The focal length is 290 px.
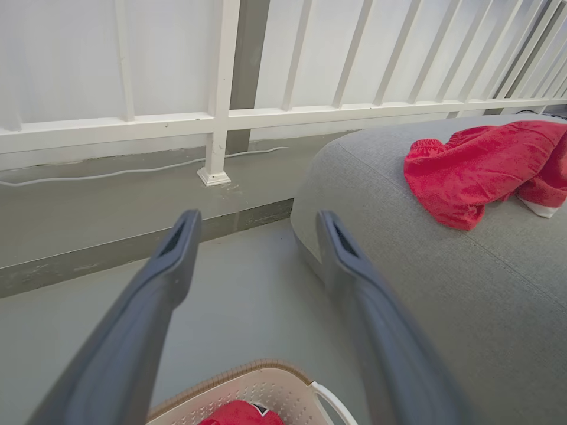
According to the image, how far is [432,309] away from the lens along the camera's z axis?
1.346ft

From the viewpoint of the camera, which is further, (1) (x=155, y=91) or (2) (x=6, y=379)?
(1) (x=155, y=91)

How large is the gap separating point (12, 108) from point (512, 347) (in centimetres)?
79.3

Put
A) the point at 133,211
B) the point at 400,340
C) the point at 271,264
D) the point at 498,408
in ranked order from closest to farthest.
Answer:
the point at 400,340 → the point at 498,408 → the point at 133,211 → the point at 271,264

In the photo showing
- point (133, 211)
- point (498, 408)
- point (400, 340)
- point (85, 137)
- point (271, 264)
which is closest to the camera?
point (400, 340)

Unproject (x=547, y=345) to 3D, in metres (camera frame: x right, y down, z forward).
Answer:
(0.281, 0.141, 0.328)

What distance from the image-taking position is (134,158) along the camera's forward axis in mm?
766

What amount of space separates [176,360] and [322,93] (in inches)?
38.54

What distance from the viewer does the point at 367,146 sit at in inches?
20.31

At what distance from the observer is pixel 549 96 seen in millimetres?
1872

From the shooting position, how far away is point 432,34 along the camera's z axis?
105.8 centimetres

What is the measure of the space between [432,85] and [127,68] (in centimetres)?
116.8

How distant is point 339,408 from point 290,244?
1.435 feet

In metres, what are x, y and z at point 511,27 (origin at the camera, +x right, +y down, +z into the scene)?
(0.991, -0.804, 1.280)

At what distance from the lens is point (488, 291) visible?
0.36 metres

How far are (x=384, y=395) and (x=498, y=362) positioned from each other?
15.80 inches

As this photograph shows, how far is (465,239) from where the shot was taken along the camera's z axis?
390 millimetres

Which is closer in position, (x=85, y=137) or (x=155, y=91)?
(x=85, y=137)

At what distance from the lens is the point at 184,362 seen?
0.47m

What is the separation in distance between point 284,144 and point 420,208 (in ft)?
2.24

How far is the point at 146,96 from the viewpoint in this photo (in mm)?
749

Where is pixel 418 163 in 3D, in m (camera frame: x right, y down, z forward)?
(0.192, -0.071, 0.431)

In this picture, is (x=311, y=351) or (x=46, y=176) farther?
(x=46, y=176)
